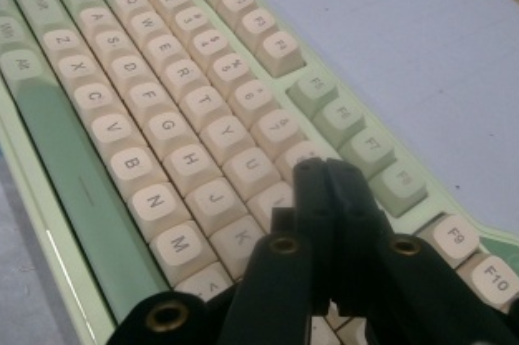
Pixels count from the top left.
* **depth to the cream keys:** 14 centimetres
